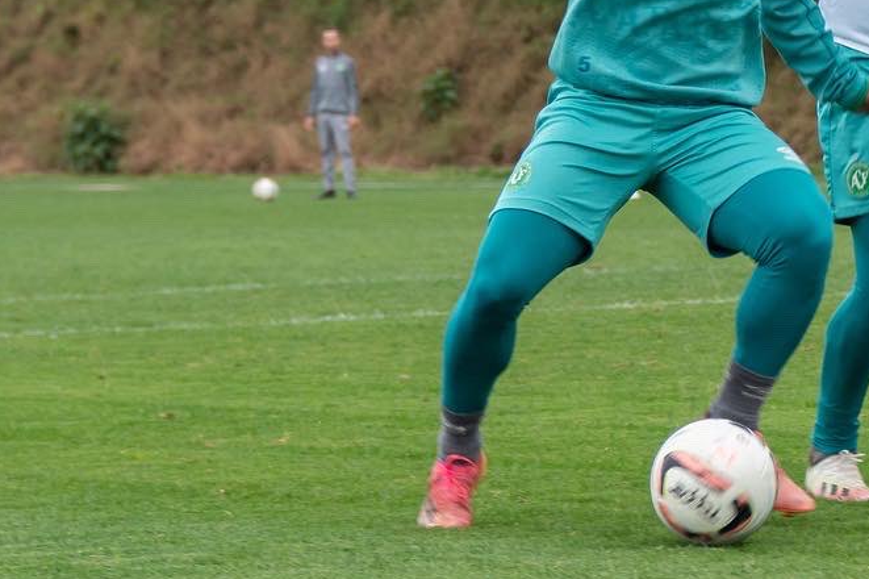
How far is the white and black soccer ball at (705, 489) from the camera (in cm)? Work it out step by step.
Edges: (649, 483), (777, 484)
Actual span ≈ 30.4 cm
Apparent span = √((777 − 649)² + (484 − 483)²) = 128 px
Focal length ≈ 2610 px
Distance = focal length × actual span ÷ apparent span = 2610 × 30.4 ÷ 128 = 619.9 cm
